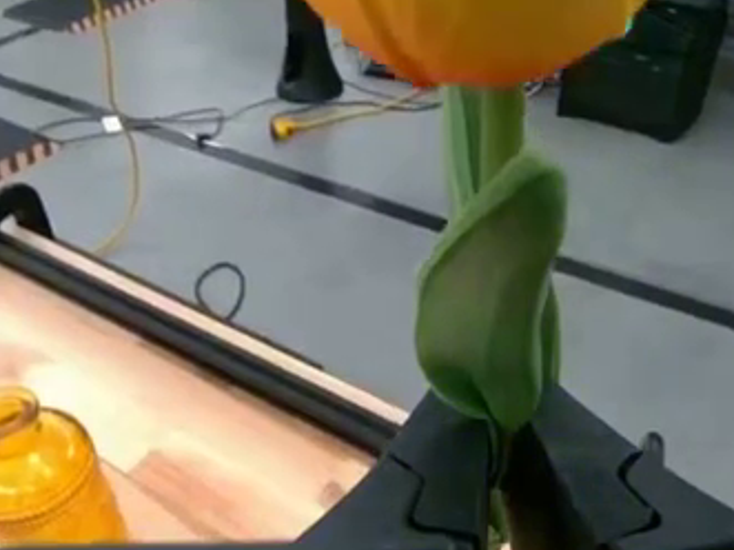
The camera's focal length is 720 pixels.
Query: what depth is the point at <701, 134> at
Use m. Just the number.
Result: 2.62
Query: Which one is farther, camera-wise: the point at <222, 14> or the point at <657, 185>?
Result: point at <222, 14>
Query: How far apart are the point at <657, 185> and the point at <36, 342> in real space, point to point in m? Just the number.
Result: 2.18
Query: Looking at this photo, would you say the point at <36, 342> is nearer to the camera than the point at <639, 304>? Write 1 for yes and 0 for no.
Result: 1
Query: Which is further off, the point at <189, 251> or the point at <659, 380>?
Result: point at <189, 251>
